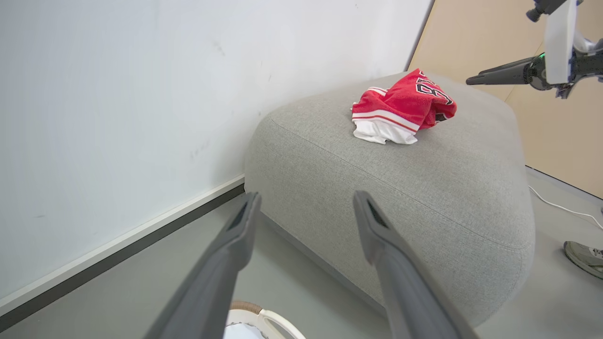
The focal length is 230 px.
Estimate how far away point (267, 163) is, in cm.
48.8
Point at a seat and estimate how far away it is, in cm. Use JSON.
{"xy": [424, 188], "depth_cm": 36.1}
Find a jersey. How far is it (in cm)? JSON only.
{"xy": [405, 106], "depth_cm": 38.9}
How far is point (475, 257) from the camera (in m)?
0.319
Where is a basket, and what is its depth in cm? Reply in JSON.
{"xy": [264, 319], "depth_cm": 35.1}
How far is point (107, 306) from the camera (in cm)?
43.9
